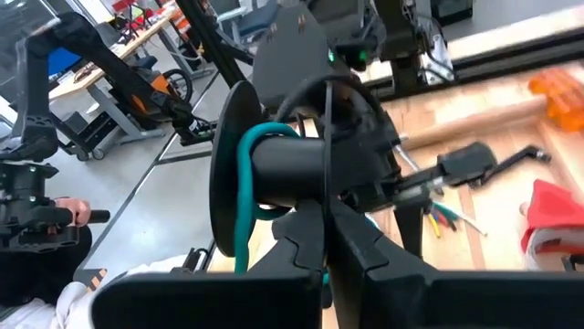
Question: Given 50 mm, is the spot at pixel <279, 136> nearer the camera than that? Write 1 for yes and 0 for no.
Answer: 0

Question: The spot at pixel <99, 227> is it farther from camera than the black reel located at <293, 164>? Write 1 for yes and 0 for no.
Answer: 1

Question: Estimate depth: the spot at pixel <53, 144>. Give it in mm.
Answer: approx. 483 mm

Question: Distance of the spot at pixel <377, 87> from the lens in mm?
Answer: approx. 662 mm

